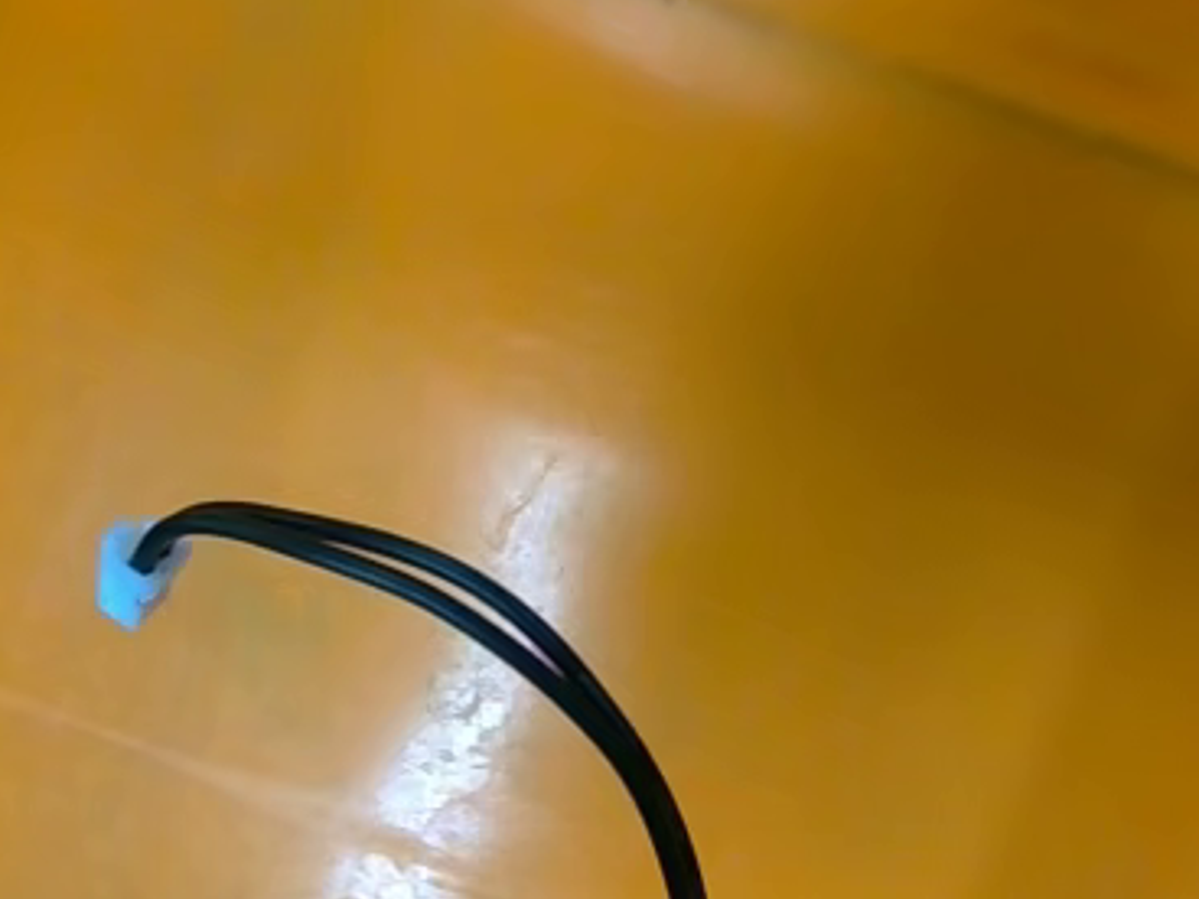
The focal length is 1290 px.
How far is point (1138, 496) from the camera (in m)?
0.21
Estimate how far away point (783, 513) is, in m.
0.21
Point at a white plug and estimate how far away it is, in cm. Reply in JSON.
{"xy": [128, 597], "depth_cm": 22.6}
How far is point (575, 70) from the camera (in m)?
0.20
